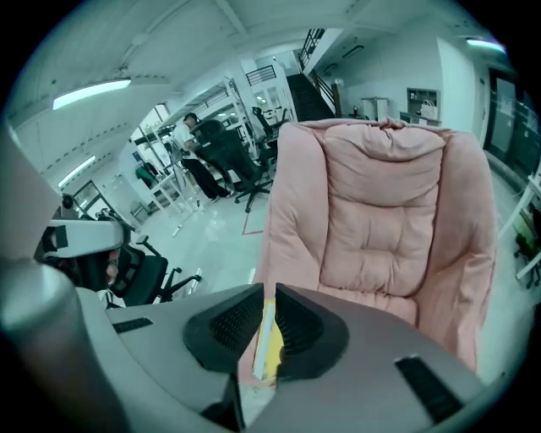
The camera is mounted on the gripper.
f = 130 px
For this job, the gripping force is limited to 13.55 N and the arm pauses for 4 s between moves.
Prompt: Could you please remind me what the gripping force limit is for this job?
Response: The gripping force limit is 13.55 N.

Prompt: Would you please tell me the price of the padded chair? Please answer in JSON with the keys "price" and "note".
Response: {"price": null, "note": "The price can't be told from the photo."}

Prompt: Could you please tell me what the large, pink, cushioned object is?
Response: It is a padded chair.

Prompt: How far off is the spot at column 385, row 203 from whoever took this picture in cm? Round it.
Response: 29

Prompt: Check whether the distance from the camera to the surface at column 305, row 217 exceeds 74cm.
Response: No

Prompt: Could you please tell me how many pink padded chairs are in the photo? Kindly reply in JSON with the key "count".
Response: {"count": 1}

